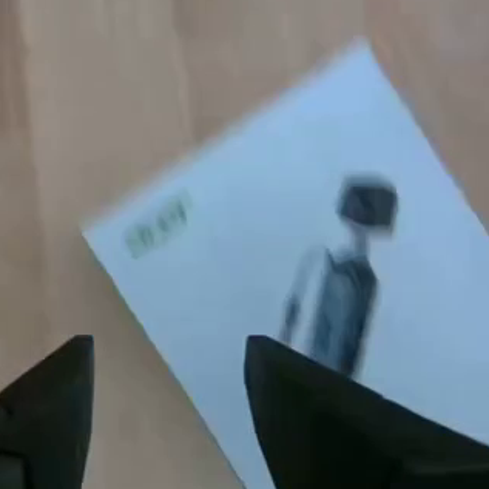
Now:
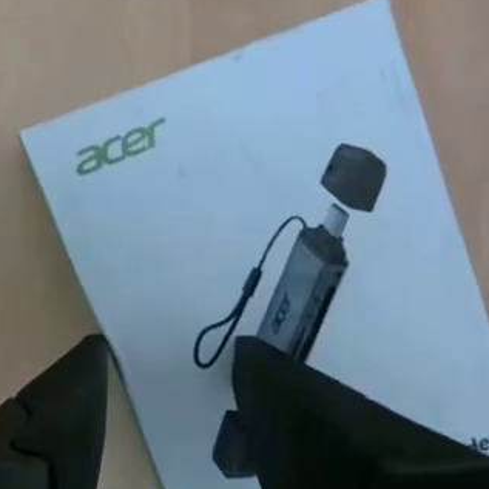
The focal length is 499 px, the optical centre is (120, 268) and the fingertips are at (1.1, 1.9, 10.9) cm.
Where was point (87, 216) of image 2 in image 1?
[146, 290]
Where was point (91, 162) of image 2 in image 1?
[140, 244]
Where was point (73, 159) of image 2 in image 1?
[125, 245]
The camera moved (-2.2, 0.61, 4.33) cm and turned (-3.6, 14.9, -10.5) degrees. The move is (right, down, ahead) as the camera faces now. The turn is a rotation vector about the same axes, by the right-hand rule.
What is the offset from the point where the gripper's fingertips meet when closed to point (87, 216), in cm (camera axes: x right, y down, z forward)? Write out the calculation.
In image 1: (146, 290)
Lens distortion: small
With the camera's turn undone = (146, 290) rotated by (3.6, -14.9, 10.5) degrees = (14, 251)
Parallax in x = 14 - 87 = -73 px
Pixels from centre = 14 - 120 = -106 px
Depth = (focal length * move right - pixels from centre * move ahead) / parallax = (499 * (-2.2) - (-106) * 4.33) / (-73) = (-1097.8 - (-458.98)) / (-73) = -638.82 / (-73) = 8.8 cm
Right of the camera = (x - centre x) * depth / focal length = (87 - 120) * 8.8 / 499 = -0.6 cm
Down from the camera = (y - centre y) * depth / focal length = (216 - 268) * 8.8 / 499 = -0.9 cm
Offset = (right, down, depth) - fingertips = (-0.6, -0.9, 8.8) - (1.1, 1.9, 10.9) = (-1.7, -2.8, -2.1) cm
Between the fingers? no
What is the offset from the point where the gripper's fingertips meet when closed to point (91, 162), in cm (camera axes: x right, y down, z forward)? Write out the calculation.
In image 1: (140, 244)
Lens distortion: small
With the camera's turn undone = (140, 244) rotated by (3.6, -14.9, 10.5) degrees = (16, 204)
Parallax in x = 16 - 91 = -75 px
Pixels from centre = 16 - 120 = -104 px
Depth = (focal length * move right - pixels from centre * move ahead) / parallax = (499 * (-2.2) - (-104) * 4.33) / (-75) = (-1097.8 - (-450.32)) / (-75) = -647.48 / (-75) = 8.6 cm
Right of the camera = (x - centre x) * depth / focal length = (91 - 120) * 8.6 / 499 = -0.5 cm
Down from the camera = (y - centre y) * depth / focal length = (162 - 268) * 8.6 / 499 = -1.8 cm
Offset = (right, down, depth) - fingertips = (-0.5, -1.8, 8.6) - (1.1, 1.9, 10.9) = (-1.6, -3.7, -2.3) cm
Between the fingers? no
